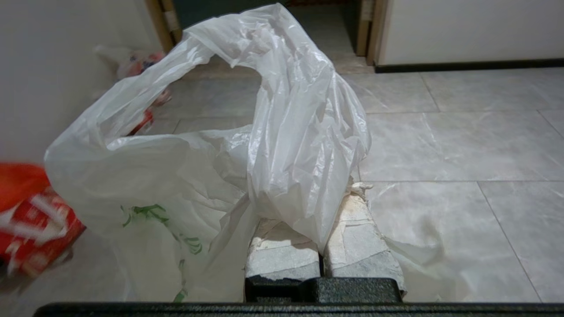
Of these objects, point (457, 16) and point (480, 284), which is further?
point (457, 16)

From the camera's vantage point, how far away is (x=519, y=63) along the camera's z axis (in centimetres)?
149.0

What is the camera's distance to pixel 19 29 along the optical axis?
994 millimetres

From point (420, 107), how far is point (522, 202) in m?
0.571

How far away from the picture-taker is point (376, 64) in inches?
60.85

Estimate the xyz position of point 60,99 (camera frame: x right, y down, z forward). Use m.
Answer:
(-0.902, -0.249, 1.151)

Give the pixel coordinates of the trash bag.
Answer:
(211, 145)

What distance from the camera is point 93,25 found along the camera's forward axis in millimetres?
1326

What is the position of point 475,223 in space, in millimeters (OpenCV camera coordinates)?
(605, 199, 888)

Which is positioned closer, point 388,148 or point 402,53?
point 388,148

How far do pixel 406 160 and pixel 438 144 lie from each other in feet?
0.571

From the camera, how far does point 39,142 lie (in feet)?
3.481

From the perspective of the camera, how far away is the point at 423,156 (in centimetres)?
110.5

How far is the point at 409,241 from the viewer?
2.838ft

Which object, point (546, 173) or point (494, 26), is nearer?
point (546, 173)

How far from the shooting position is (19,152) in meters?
0.984

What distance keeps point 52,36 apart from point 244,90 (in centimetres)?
82.8

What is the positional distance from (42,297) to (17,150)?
509 millimetres
